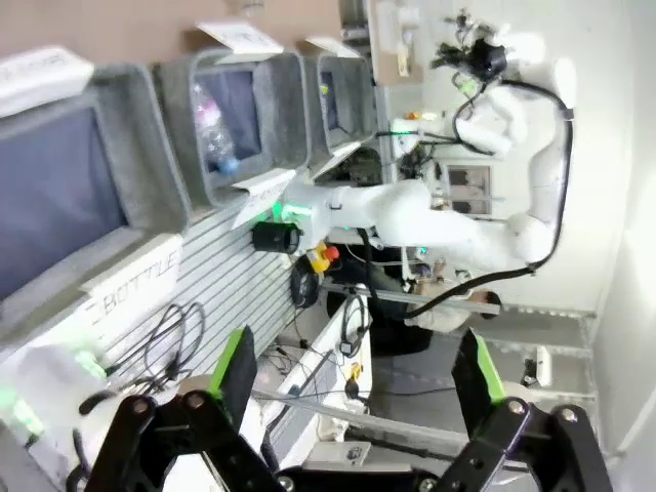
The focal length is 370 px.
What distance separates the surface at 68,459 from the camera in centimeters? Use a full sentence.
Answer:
From the viewpoint of this photo, the surface at 68,459 is 44.3 cm away.
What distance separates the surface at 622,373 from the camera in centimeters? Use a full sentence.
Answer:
From the viewpoint of this photo, the surface at 622,373 is 231.8 cm away.
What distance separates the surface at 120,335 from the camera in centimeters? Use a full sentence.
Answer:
From the viewpoint of this photo, the surface at 120,335 is 59.5 cm away.
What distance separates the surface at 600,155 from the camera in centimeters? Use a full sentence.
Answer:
From the viewpoint of this photo, the surface at 600,155 is 264.7 cm away.
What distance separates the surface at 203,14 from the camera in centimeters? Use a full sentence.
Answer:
From the viewpoint of this photo, the surface at 203,14 is 51.1 cm away.
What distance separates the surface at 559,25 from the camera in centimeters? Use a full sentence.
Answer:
From the viewpoint of this photo, the surface at 559,25 is 230.4 cm away.
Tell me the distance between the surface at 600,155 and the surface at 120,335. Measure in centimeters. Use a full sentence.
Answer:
The distance of the surface at 600,155 from the surface at 120,335 is about 364.6 cm.
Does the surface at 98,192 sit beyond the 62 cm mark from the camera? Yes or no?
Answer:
no
